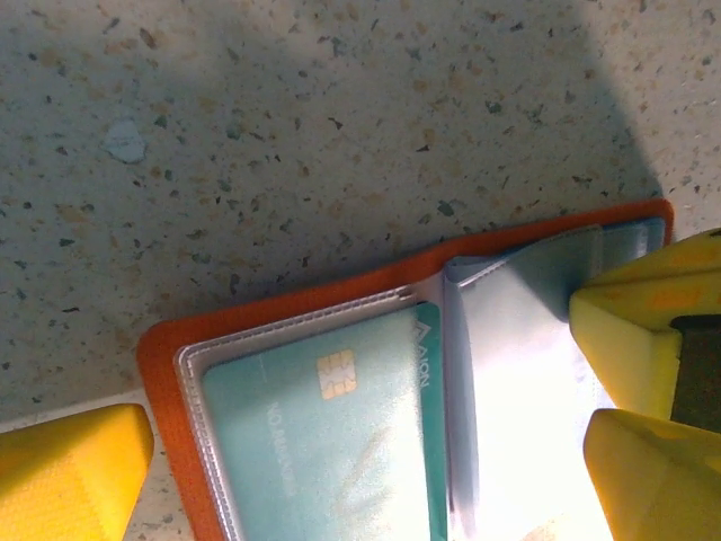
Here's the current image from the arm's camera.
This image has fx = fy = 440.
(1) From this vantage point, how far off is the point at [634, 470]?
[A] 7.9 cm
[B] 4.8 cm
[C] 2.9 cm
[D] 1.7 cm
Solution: [A] 7.9 cm
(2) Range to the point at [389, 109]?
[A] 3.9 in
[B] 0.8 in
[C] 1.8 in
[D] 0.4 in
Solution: [A] 3.9 in
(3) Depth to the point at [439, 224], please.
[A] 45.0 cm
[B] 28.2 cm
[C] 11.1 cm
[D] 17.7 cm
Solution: [C] 11.1 cm
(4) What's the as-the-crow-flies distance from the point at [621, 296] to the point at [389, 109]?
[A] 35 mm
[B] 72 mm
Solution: [B] 72 mm
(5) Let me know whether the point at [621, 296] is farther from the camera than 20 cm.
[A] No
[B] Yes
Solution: [A] No
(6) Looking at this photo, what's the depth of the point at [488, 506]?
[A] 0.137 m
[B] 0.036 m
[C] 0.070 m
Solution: [A] 0.137 m
